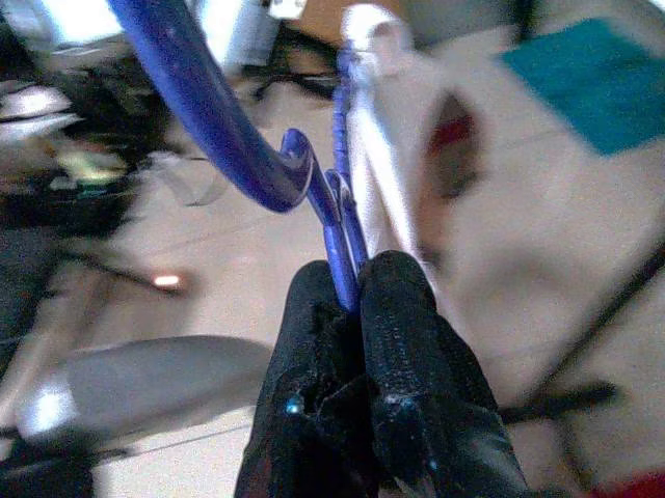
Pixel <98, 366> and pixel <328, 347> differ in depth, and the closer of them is pixel <328, 347>.
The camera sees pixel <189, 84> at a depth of 4.8 cm.
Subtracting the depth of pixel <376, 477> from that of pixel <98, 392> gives 30.8 cm.
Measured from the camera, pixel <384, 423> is 5.7 cm away.
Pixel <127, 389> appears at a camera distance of 39.0 cm.
